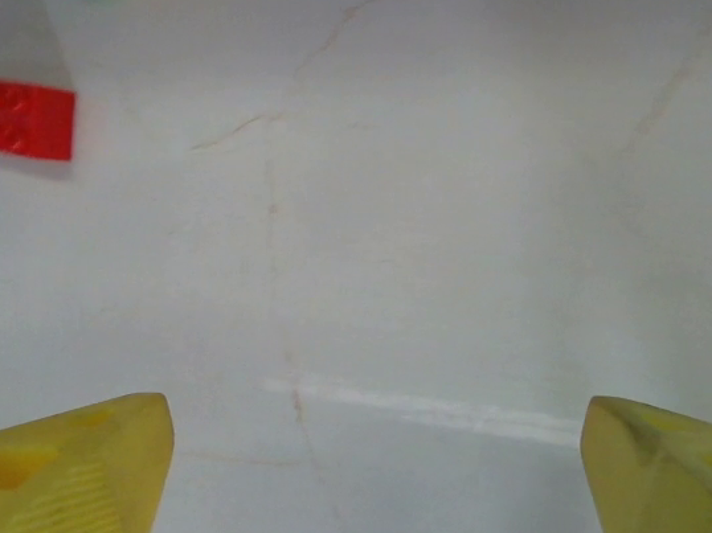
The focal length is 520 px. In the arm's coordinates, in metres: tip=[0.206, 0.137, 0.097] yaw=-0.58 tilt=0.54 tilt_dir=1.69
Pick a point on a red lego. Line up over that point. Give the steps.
Red lego: pixel (24, 121)
Where the gripper would land: (469, 321)
Gap right in the image ≈ -0.186 m
Gap up in the image ≈ 0.073 m
Image right, in the arm's axes = (cos(yaw), sin(yaw)) = (cos(-0.58), sin(-0.58)) = (0.836, -0.548)
Image up, in the arm's axes = (-sin(yaw), cos(yaw)) = (0.548, 0.836)
Move = gap right * image right + gap up * image up = -0.186 * (0.836, -0.548) + 0.073 * (0.548, 0.836) = (-0.115, 0.163) m
New position = tip + move = (0.206, 0.137) + (-0.115, 0.163) = (0.091, 0.300) m
Distance to move = sqrt((-0.115)^2 + 0.163^2) = 0.199 m
Already lined up (within 0.02 m)? 0.199 >= 0.02, so no
